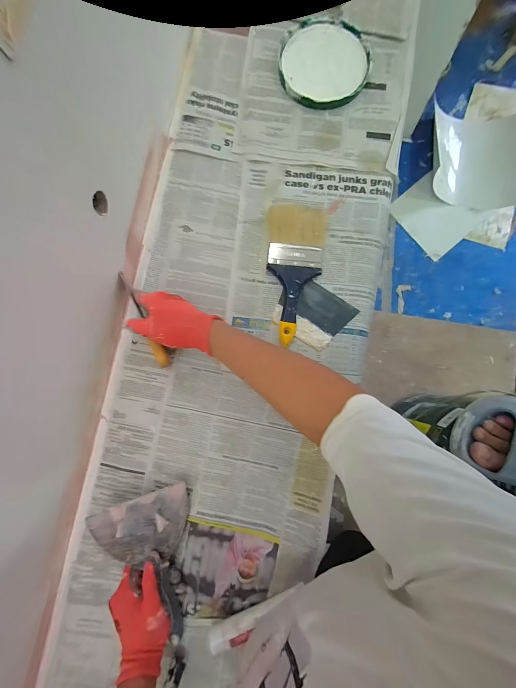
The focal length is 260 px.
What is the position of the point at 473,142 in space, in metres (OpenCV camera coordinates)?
(1.207, -1.128, 1.478)

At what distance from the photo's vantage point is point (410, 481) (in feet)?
0.644

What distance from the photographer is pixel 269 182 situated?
1.633 feet

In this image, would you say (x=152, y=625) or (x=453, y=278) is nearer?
(x=152, y=625)

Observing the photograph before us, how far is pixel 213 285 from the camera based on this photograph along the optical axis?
485mm

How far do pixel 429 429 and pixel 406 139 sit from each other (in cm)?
161.9

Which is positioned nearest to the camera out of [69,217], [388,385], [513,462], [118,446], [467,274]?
[513,462]

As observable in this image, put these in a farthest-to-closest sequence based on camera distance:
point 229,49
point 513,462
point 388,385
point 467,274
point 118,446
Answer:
point 467,274, point 388,385, point 229,49, point 118,446, point 513,462

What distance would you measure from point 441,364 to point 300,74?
0.743 meters

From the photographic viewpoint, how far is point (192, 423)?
0.457 metres

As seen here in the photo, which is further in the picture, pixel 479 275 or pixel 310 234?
pixel 479 275

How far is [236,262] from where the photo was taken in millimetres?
484

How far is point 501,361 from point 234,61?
961mm

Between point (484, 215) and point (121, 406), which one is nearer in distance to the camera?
point (121, 406)

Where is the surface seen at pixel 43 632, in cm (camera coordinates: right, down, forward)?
(-34.8, 46.8, 42.8)

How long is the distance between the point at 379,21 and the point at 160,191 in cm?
54.5

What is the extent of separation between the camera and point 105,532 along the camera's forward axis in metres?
0.413

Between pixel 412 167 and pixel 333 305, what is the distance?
1490mm

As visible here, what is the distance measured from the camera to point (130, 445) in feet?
1.510

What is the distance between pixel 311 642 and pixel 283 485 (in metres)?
0.214

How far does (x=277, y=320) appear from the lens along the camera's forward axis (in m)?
0.473

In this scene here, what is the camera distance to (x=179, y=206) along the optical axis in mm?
497

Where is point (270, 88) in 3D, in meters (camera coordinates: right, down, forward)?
(0.024, -0.488, 0.504)
